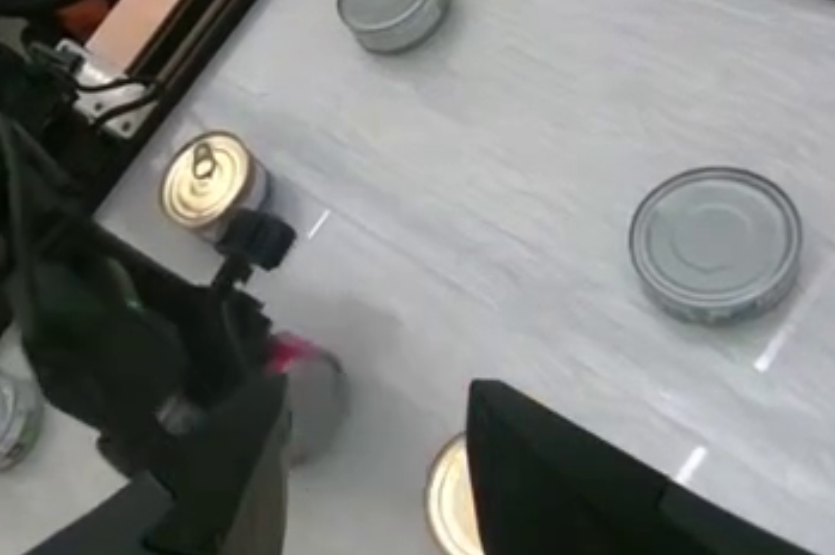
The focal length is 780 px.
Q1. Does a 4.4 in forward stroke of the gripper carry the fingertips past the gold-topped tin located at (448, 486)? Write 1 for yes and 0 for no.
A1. 0

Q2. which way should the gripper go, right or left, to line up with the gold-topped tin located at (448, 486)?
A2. right

